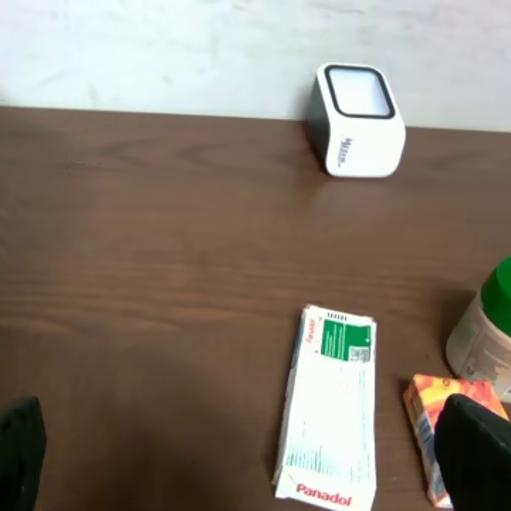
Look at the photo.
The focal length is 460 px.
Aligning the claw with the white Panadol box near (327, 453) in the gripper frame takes two inches to the right and five inches down.
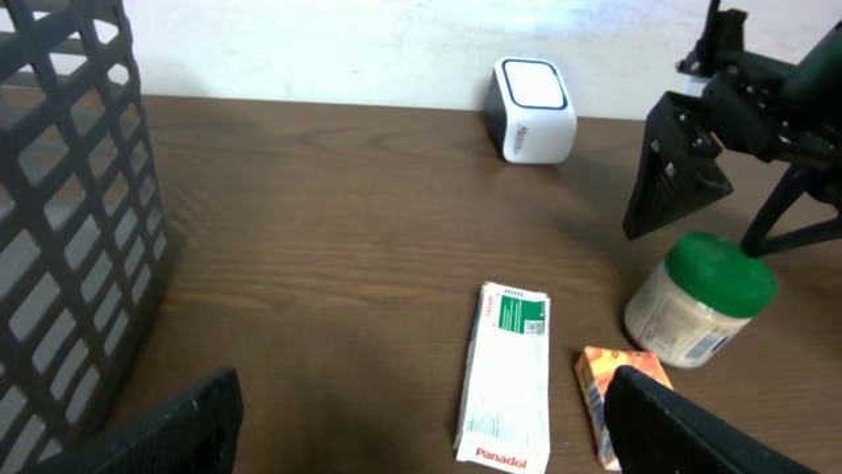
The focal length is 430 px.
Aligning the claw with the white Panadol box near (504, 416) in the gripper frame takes two inches to the right and five inches down.
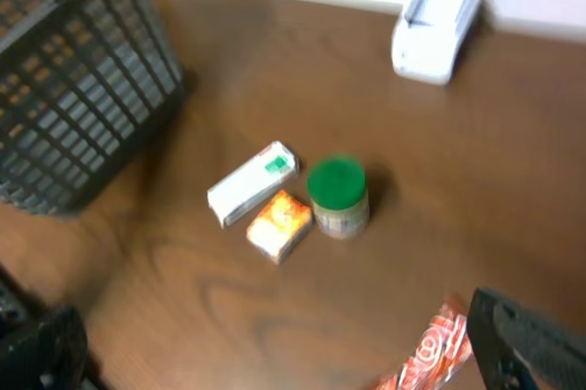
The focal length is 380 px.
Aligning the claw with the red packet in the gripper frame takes six inches to the right and nine inches down.
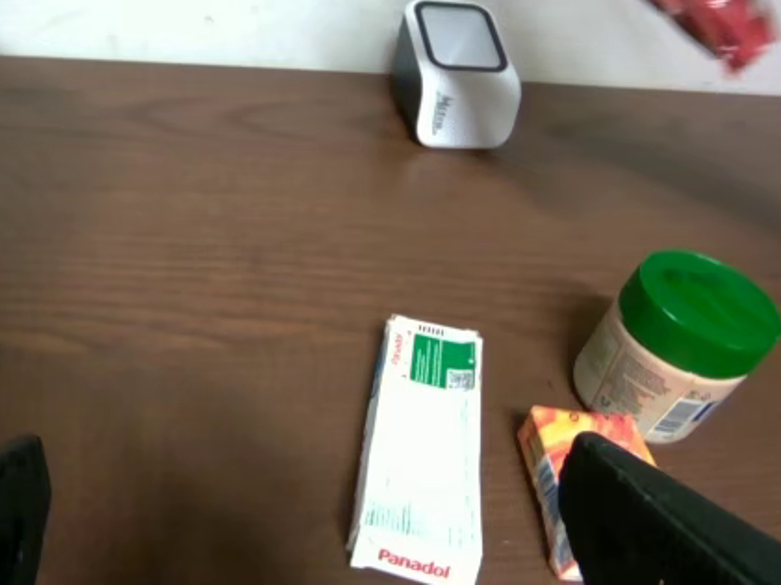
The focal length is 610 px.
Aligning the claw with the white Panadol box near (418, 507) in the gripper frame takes two inches to the right and five inches down.
